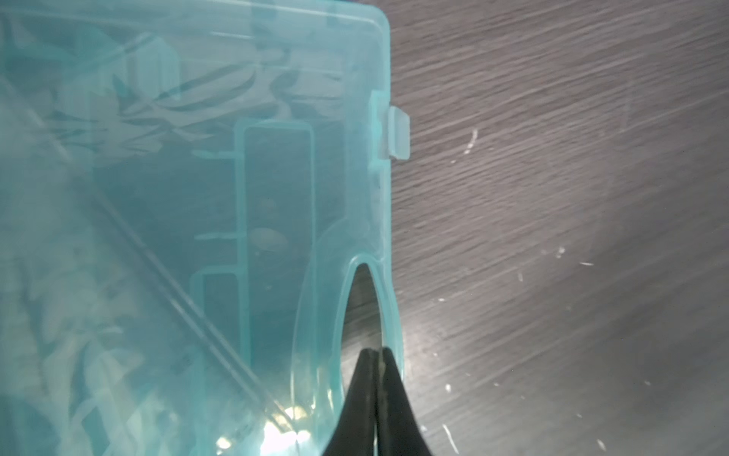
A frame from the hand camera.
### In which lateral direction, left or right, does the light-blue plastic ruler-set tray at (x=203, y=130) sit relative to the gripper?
left

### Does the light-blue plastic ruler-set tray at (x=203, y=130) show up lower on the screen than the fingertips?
no

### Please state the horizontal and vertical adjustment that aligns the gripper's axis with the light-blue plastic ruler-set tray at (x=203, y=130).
left 6.1 cm / up 7.3 cm

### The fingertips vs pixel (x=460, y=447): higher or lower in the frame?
higher

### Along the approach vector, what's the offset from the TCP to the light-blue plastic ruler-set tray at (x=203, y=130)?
3.7 cm

